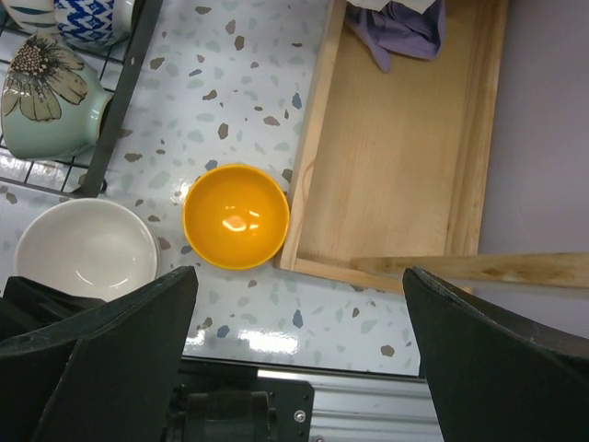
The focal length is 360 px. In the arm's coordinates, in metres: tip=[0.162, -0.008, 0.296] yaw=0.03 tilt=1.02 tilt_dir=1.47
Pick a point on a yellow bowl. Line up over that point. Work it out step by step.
Yellow bowl: pixel (236, 215)
Spot straight below the gripper: (253, 271)
Offset right in the image ≈ -0.022 m
Offset up in the image ≈ 0.063 m
Image right, in the arm's axes = (cos(yaw), sin(yaw)) = (cos(0.03), sin(0.03)) = (1.000, 0.030)
Image up, in the arm's axes = (-sin(yaw), cos(yaw)) = (-0.030, 1.000)
Move = offset right × image right + offset up × image up = -0.022 × (1.000, 0.030) + 0.063 × (-0.030, 1.000) = (-0.024, 0.062) m
New position = tip + move = (0.162, -0.008) + (-0.024, 0.062) = (0.138, 0.054) m
Distance to move = √((-0.024)² + 0.062²) = 0.066 m
Lined up to begin with (within 0.02 m)? 0.066 ≥ 0.02, so no
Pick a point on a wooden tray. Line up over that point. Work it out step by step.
Wooden tray: pixel (389, 180)
Spot straight below the gripper: (253, 271)
Offset right in the image ≈ 0.177 m
Offset up in the image ≈ 0.119 m
Image right, in the arm's axes = (cos(yaw), sin(yaw)) = (cos(0.03), sin(0.03)) = (1.000, 0.030)
Image up, in the arm's axes = (-sin(yaw), cos(yaw)) = (-0.030, 1.000)
Move = offset right × image right + offset up × image up = 0.177 × (1.000, 0.030) + 0.119 × (-0.030, 1.000) = (0.173, 0.124) m
New position = tip + move = (0.162, -0.008) + (0.173, 0.124) = (0.335, 0.116) m
Distance to move = √(0.173² + 0.124²) = 0.213 m
Lined up to begin with (within 0.02 m)? 0.213 ≥ 0.02, so no
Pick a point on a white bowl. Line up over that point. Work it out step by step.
White bowl: pixel (88, 248)
Spot straight below the gripper: (253, 271)
Offset right in the image ≈ -0.179 m
Offset up in the image ≈ 0.025 m
Image right, in the arm's axes = (cos(yaw), sin(yaw)) = (cos(0.03), sin(0.03)) = (1.000, 0.030)
Image up, in the arm's axes = (-sin(yaw), cos(yaw)) = (-0.030, 1.000)
Move = offset right × image right + offset up × image up = -0.179 × (1.000, 0.030) + 0.025 × (-0.030, 1.000) = (-0.180, 0.020) m
New position = tip + move = (0.162, -0.008) + (-0.180, 0.020) = (-0.018, 0.012) m
Distance to move = √((-0.180)² + 0.020²) = 0.181 m
Lined up to begin with (within 0.02 m)? 0.181 ≥ 0.02, so no
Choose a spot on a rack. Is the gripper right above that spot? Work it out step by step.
Rack: pixel (62, 180)
Spot straight below the gripper: (253, 271)
Offset right in the image ≈ -0.215 m
Offset up in the image ≈ 0.101 m
Image right, in the arm's axes = (cos(yaw), sin(yaw)) = (cos(0.03), sin(0.03)) = (1.000, 0.030)
Image up, in the arm's axes = (-sin(yaw), cos(yaw)) = (-0.030, 1.000)
Move = offset right × image right + offset up × image up = -0.215 × (1.000, 0.030) + 0.101 × (-0.030, 1.000) = (-0.218, 0.095) m
New position = tip + move = (0.162, -0.008) + (-0.218, 0.095) = (-0.056, 0.087) m
Distance to move = √((-0.218)² + 0.095²) = 0.238 m
Lined up (within 0.02 m)? 0.238 ≥ 0.02, so no
